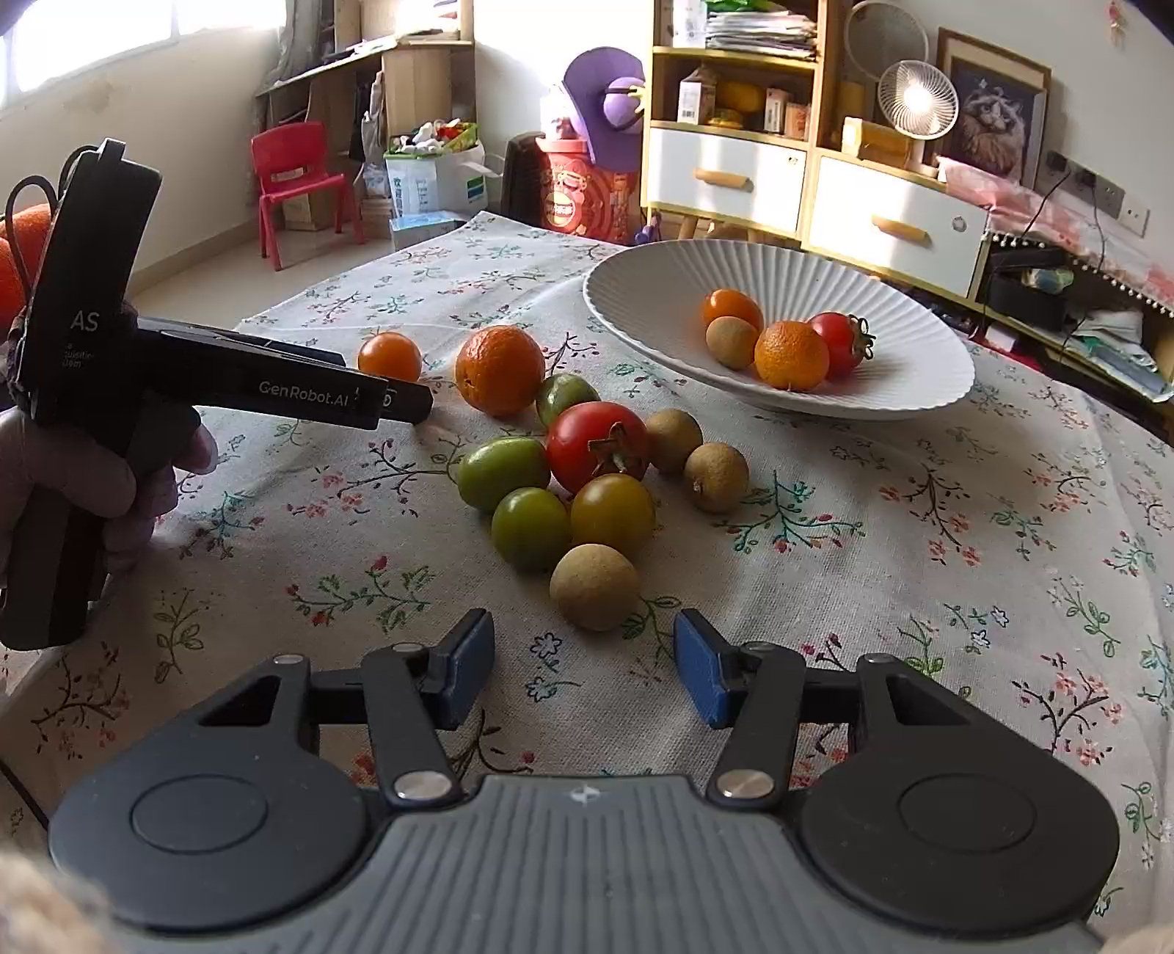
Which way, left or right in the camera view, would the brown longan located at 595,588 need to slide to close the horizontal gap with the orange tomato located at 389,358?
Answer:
left
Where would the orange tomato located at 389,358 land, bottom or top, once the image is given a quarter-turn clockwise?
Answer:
top
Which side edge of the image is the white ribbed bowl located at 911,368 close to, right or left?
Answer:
right
